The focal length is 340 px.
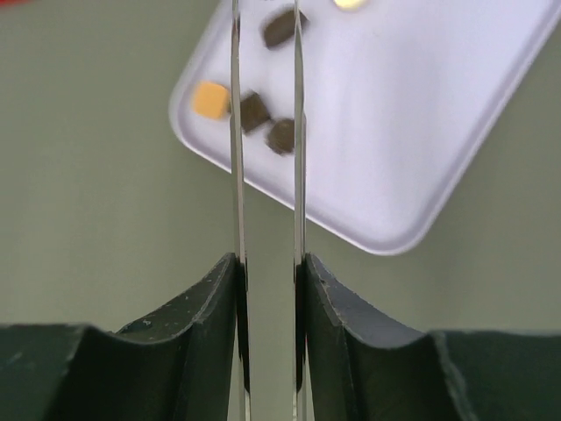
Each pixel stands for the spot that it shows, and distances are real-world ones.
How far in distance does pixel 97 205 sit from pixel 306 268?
9.62 inches

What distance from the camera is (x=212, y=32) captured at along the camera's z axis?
0.27 meters

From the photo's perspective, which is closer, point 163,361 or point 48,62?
point 163,361

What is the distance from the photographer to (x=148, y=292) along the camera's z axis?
0.30 metres

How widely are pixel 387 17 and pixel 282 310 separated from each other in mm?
247

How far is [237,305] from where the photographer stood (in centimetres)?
10.0

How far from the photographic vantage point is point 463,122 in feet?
0.86

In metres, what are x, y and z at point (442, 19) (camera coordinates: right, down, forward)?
(0.124, -0.148, 0.259)

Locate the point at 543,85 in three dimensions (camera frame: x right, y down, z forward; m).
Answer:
(0.198, -0.096, 0.256)

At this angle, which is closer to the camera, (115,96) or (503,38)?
(503,38)

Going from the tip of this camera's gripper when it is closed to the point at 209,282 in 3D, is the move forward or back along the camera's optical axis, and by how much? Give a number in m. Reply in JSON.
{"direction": "back", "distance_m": 0.043}

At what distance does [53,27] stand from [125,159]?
0.13 metres

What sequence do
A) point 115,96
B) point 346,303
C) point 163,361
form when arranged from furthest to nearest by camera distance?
point 115,96, point 346,303, point 163,361

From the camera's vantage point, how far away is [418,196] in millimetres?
267

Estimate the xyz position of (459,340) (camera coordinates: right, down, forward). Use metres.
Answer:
(0.018, 0.013, 0.034)

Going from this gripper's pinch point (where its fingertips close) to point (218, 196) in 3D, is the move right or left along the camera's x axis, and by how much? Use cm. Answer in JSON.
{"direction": "left", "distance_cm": 4.8}

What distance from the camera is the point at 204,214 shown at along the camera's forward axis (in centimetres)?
28.8

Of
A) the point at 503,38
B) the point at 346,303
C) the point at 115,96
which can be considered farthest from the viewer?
the point at 115,96

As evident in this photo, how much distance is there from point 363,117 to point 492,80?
10.0cm

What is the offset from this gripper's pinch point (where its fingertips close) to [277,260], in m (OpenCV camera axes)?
(0.001, 0.018, 0.135)

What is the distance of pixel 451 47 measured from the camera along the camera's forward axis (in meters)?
0.26

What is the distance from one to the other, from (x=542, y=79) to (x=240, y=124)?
0.23 metres

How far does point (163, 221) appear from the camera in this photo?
292 millimetres

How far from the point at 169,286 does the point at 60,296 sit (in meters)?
0.10

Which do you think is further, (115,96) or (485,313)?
(115,96)

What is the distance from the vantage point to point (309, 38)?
270 mm

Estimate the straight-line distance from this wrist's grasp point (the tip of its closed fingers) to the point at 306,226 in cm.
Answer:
13.3
